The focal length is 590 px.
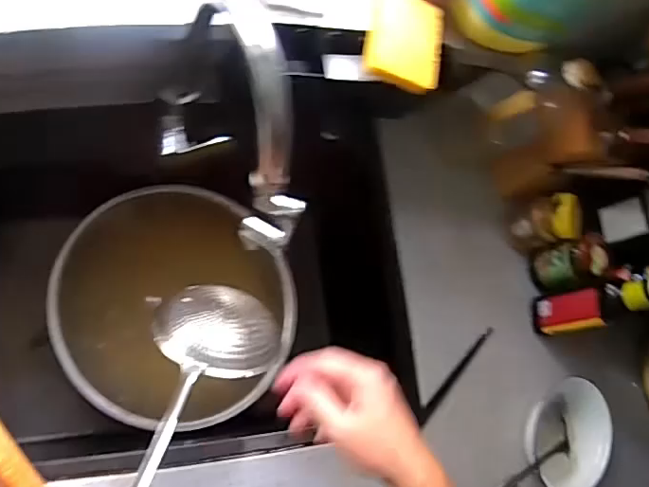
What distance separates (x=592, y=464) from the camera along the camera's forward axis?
2.590 ft

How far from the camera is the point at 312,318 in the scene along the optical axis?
3.187 ft

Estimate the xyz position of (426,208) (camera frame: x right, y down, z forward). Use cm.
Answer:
(14.5, -5.2, 82.8)

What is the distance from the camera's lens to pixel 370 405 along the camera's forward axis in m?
0.451

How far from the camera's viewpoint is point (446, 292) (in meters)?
0.814

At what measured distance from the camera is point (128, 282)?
2.366ft

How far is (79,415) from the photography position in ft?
2.396

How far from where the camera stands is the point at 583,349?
0.885 metres

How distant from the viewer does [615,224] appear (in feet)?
2.666

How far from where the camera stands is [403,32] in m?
0.596

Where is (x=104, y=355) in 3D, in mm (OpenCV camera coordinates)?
(-277, 139, 691)
